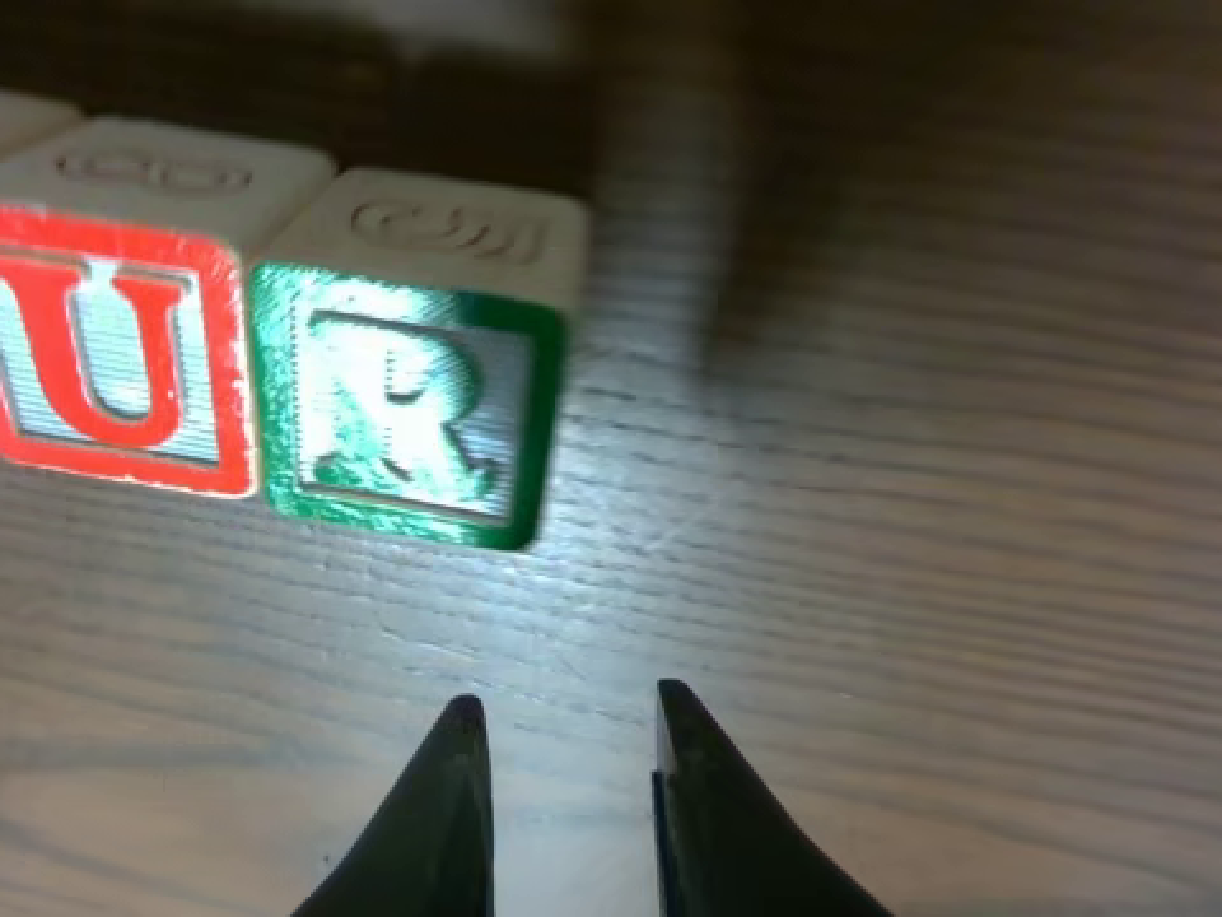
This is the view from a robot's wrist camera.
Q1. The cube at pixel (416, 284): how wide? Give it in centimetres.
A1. 2.9 cm

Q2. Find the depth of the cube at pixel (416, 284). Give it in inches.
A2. 2.9 in

